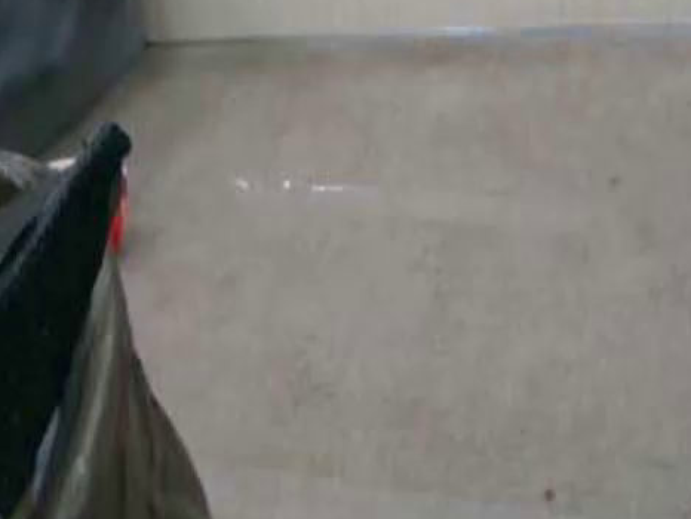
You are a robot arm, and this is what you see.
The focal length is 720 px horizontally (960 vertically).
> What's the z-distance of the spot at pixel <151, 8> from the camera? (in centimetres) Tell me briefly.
Estimated at 146.7 centimetres.
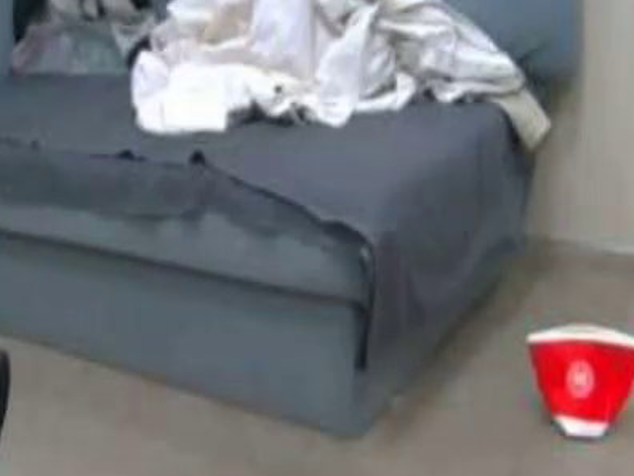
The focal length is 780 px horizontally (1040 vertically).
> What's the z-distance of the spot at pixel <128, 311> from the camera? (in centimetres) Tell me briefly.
Estimated at 126.3 centimetres.
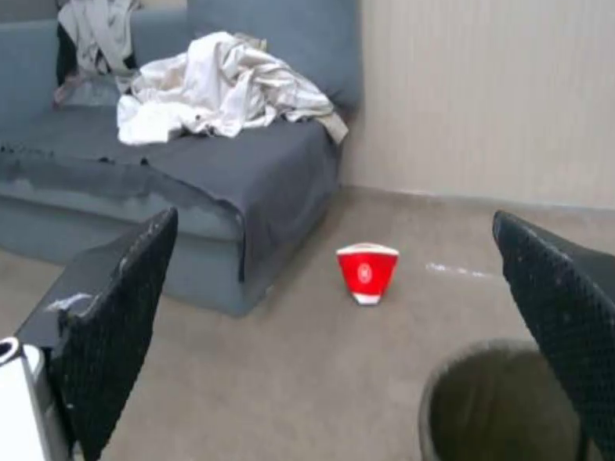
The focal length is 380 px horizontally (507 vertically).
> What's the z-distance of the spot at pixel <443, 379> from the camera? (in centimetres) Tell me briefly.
Estimated at 45.1 centimetres.
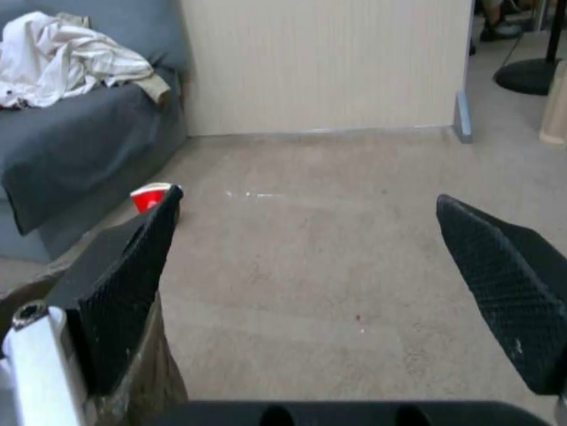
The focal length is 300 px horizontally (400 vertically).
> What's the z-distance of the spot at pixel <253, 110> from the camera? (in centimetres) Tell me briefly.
Estimated at 137.5 centimetres.
